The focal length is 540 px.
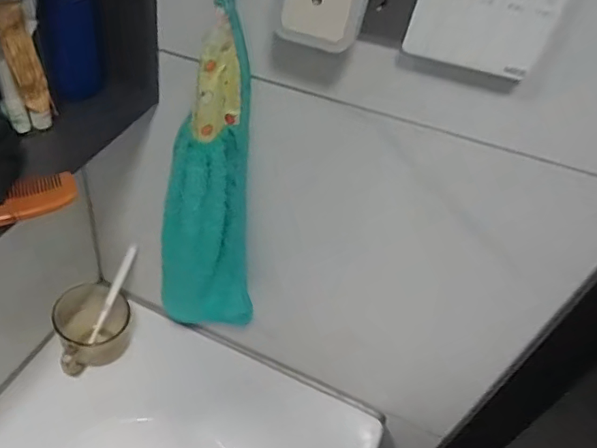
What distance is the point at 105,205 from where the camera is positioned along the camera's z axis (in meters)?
0.729

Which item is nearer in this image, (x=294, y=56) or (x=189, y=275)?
(x=294, y=56)

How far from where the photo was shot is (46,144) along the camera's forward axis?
470 mm

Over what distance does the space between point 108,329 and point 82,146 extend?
377mm

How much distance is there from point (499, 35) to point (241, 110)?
21.2 cm

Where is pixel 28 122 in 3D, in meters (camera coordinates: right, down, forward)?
(-0.247, -0.094, 0.467)

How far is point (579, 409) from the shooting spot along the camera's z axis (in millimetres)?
1386

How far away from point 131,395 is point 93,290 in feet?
0.586

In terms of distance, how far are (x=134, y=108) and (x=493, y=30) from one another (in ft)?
1.016

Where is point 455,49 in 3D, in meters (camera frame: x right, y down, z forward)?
(0.101, -0.117, 0.433)

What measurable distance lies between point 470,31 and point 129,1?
0.286 metres

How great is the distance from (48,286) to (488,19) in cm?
65.1

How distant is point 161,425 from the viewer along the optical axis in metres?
0.674

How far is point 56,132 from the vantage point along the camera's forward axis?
483 millimetres

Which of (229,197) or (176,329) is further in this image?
(176,329)

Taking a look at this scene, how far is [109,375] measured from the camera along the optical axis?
0.706m

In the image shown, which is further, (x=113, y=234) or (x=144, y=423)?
(x=113, y=234)

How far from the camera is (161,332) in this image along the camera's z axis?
0.768 m

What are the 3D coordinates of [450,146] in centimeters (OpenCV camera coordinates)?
(11.8, -5.9, 49.9)

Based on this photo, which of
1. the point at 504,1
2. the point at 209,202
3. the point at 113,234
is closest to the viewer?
the point at 504,1

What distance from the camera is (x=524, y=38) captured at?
0.419 metres

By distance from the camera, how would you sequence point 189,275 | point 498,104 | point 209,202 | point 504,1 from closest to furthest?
1. point 504,1
2. point 498,104
3. point 209,202
4. point 189,275

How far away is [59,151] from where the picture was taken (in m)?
0.467
